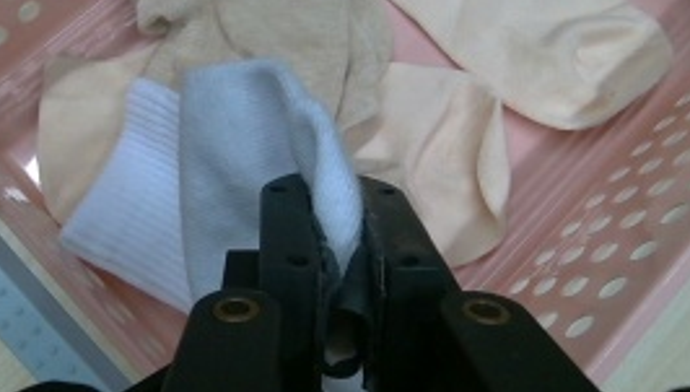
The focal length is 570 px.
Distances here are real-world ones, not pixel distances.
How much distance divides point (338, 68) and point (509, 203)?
0.295 ft

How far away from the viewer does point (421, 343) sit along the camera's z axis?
0.08m

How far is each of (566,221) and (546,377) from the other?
0.577ft

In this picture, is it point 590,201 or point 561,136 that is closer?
point 590,201

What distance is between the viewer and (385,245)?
0.09m

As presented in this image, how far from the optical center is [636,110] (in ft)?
0.85

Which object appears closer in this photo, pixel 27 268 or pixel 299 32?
pixel 27 268

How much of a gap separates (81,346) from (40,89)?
0.408 ft

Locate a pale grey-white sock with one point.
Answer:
(250, 128)

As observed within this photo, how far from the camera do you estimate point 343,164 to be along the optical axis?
4.06 inches

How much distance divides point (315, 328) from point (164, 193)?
13.1cm

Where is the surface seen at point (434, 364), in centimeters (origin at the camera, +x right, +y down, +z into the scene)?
(1.2, 2.4, 8.2)

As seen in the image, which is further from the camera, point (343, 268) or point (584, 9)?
point (584, 9)

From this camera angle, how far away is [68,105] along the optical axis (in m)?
0.20

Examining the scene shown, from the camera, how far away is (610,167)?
24.0 cm

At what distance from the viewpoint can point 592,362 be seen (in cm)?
14.4

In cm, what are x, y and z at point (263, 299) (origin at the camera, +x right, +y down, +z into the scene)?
(-1.1, 1.4, 7.5)

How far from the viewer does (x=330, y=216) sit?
0.10 m
